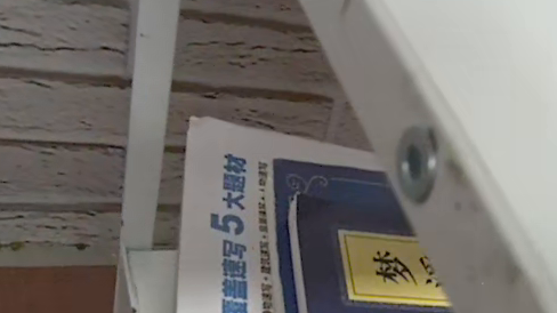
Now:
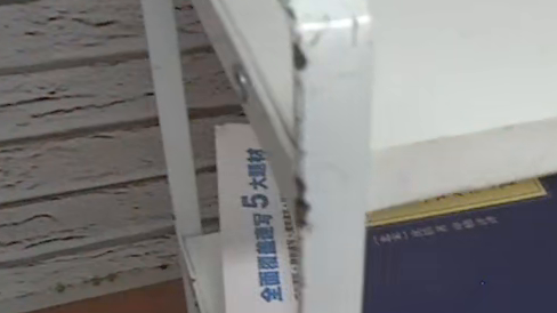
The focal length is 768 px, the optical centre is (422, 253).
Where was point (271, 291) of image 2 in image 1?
out of view
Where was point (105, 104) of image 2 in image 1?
[50, 47]
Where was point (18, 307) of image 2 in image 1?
out of view
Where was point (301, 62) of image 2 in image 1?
moved
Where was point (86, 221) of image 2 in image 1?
out of view
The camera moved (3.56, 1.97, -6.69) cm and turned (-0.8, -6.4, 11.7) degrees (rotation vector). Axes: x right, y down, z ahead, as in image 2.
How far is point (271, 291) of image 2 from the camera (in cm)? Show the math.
In image 1: out of view, so can't triangulate
Estimated depth: about 31.9 cm
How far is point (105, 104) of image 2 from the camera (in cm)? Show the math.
In image 1: (50, 47)
Lens distortion: small, but non-square pixels can throw off triangulation
Estimated depth: about 52.2 cm
